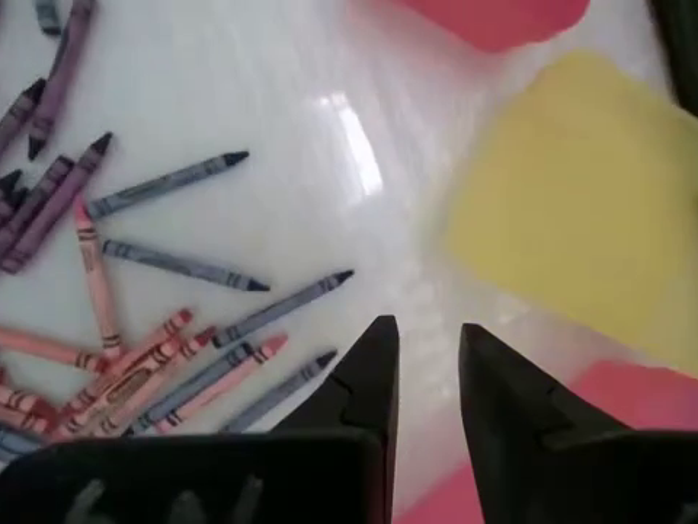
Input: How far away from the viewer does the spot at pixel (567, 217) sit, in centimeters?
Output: Approximately 29.5 centimeters.
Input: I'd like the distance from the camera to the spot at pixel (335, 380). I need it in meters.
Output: Depth: 0.075 meters.
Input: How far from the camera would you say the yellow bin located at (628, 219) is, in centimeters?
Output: Its depth is about 29.6 centimeters.
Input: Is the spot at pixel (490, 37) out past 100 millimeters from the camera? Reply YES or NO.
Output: YES
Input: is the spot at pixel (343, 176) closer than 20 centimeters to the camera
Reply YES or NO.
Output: NO
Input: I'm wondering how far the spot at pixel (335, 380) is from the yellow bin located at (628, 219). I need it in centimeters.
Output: They're about 29.3 centimeters apart.
